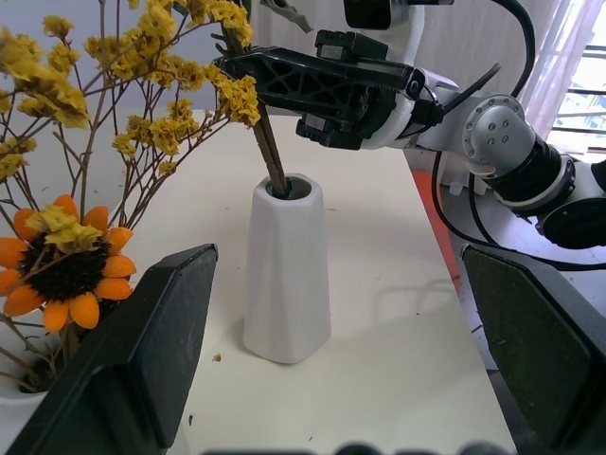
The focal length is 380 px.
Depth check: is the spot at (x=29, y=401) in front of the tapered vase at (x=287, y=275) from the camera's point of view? Yes.
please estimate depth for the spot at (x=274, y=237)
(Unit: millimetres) Close to 242 millimetres.
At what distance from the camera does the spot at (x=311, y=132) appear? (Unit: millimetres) Depth: 226 millimetres.
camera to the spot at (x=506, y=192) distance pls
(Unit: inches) 12.2 inches, roughly.
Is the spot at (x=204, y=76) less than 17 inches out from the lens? Yes.
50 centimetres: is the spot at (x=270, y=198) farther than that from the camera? No.
